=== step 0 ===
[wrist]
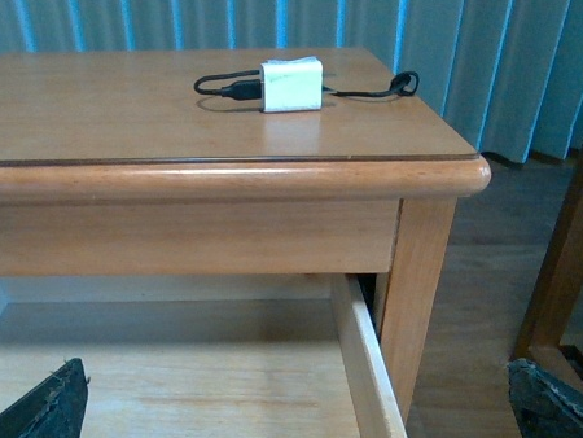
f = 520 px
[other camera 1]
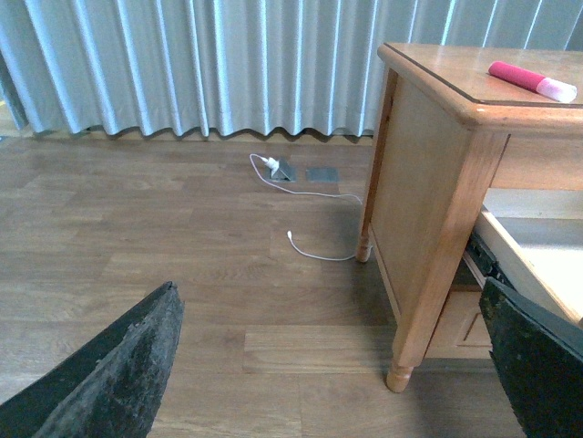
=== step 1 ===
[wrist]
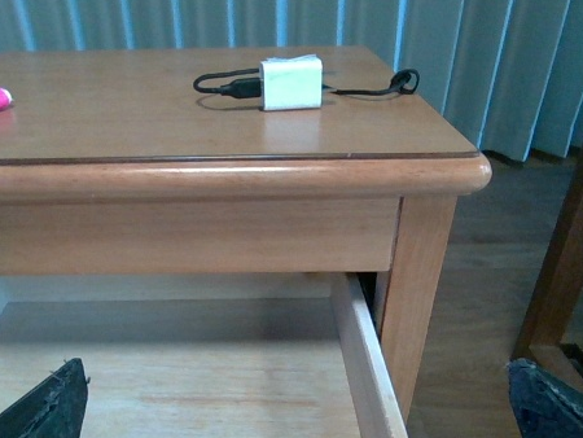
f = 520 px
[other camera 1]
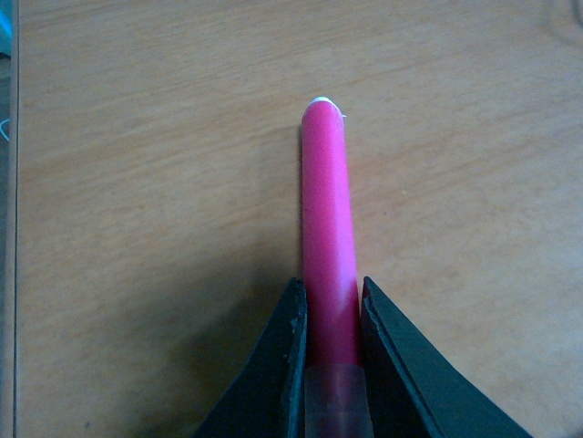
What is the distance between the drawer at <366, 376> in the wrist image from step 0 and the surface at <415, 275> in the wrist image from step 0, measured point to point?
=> 8.3cm
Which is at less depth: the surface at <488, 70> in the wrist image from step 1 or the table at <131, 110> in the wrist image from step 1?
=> The table at <131, 110> in the wrist image from step 1
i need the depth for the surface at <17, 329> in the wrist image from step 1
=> 46.7cm
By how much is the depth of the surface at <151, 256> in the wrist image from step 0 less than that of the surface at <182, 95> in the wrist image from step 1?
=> 11.0cm
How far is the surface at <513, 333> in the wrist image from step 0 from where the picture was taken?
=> 99.6cm
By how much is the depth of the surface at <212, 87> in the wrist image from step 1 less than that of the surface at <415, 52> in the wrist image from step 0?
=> 113.6cm
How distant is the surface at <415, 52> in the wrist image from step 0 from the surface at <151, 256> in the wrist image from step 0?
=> 143.6cm
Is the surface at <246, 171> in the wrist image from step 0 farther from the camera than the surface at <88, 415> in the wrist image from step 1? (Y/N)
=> N
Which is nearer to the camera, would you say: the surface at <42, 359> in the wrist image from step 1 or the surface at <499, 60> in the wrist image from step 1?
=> The surface at <42, 359> in the wrist image from step 1
